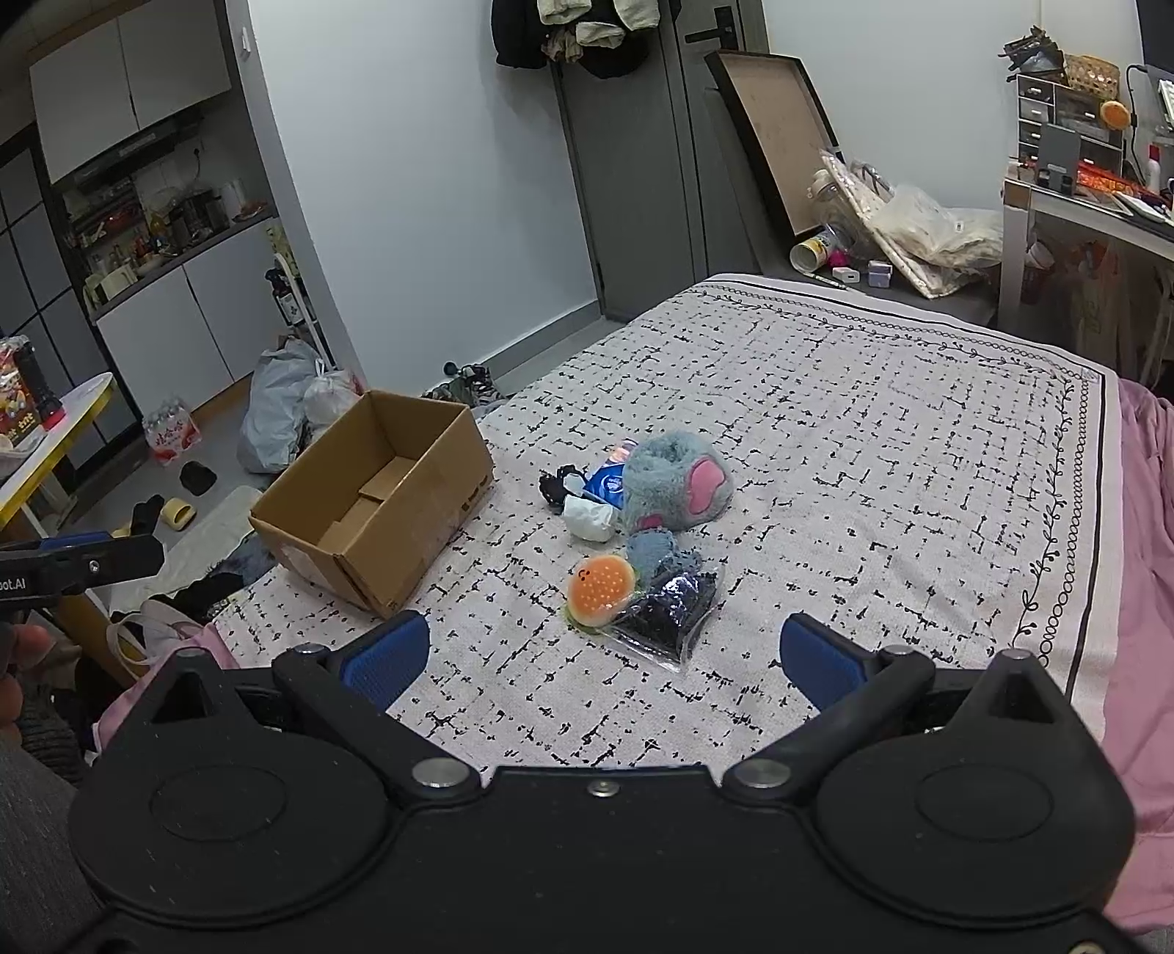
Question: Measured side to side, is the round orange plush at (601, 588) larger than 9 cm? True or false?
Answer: false

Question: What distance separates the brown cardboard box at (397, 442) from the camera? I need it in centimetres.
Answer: approx. 60.2 cm

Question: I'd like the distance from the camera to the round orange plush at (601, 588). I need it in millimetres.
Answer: approx. 411 mm

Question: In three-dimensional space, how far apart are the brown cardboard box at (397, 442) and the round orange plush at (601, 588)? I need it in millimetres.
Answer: approx. 329 mm

